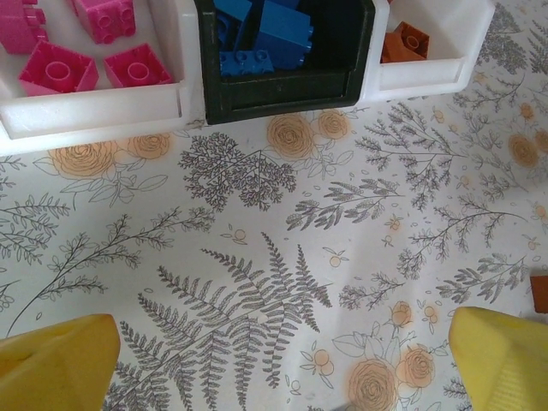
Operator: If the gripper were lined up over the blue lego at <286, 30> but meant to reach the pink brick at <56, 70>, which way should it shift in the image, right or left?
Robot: Left
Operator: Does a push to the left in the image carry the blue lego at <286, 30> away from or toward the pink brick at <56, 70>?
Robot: Toward
